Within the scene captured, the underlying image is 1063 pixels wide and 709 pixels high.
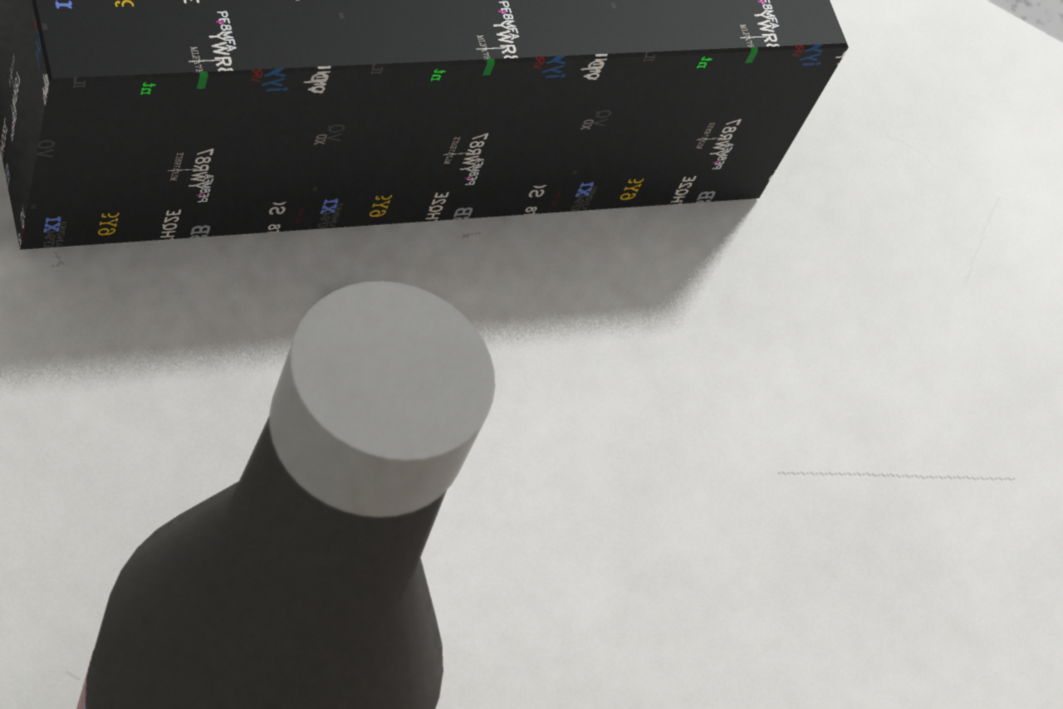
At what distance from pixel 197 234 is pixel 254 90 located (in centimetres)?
6.1

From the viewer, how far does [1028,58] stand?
29.74 inches

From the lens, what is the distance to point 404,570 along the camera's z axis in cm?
38.3

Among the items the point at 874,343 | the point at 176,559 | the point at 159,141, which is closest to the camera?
the point at 176,559

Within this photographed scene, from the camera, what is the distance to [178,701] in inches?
15.92

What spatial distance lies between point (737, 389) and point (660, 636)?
0.080m

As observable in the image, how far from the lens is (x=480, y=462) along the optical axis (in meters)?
0.625

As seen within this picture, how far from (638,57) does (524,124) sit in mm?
35

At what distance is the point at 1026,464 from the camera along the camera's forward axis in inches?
26.44

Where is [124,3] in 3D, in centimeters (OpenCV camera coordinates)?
(-9.6, -8.3, 58.2)

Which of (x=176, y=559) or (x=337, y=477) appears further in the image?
(x=176, y=559)

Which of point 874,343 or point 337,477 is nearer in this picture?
point 337,477

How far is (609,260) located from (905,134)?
111mm

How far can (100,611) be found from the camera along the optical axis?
0.575m

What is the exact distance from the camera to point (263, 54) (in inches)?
23.05

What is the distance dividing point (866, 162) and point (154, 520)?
0.244 meters

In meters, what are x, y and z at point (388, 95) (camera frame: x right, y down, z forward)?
(-0.035, -0.063, 0.605)

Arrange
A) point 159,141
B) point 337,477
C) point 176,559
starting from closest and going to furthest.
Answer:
point 337,477
point 176,559
point 159,141

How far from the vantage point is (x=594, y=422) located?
64.1 centimetres

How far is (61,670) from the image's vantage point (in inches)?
22.22

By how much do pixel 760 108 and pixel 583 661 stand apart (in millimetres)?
157

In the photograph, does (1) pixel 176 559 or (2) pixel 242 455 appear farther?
(2) pixel 242 455

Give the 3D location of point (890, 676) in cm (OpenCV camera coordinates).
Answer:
(9.1, 8.1, 62.4)
